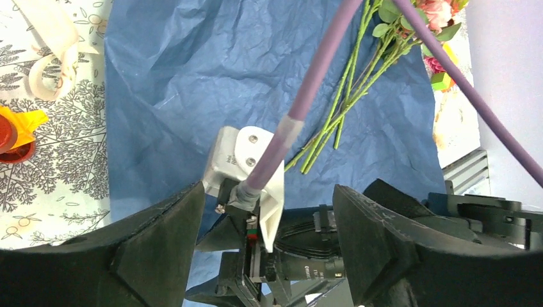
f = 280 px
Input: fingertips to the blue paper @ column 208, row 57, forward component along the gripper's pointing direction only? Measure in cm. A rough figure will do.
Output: 19cm
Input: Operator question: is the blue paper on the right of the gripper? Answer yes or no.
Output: No
